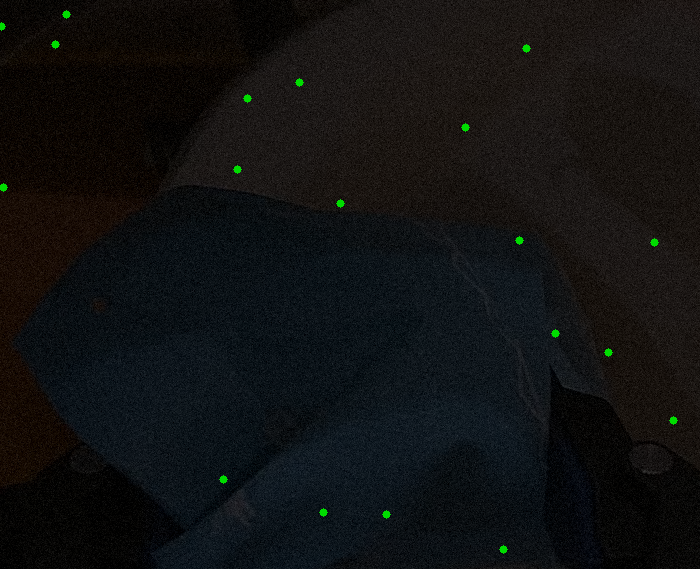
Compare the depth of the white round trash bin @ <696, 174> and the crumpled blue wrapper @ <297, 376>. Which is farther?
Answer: the white round trash bin
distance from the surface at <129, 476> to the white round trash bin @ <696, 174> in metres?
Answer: 0.222m
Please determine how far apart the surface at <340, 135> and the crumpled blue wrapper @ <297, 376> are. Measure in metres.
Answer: 0.143m
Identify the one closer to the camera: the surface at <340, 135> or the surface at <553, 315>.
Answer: the surface at <553, 315>
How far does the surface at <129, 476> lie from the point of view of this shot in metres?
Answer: 0.073m
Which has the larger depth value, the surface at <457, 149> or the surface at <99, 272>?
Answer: the surface at <457, 149>
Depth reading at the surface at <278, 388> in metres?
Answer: 0.079m
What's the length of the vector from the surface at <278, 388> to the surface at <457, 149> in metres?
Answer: 0.162m
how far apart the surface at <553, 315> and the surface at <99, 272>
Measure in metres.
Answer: 0.075m
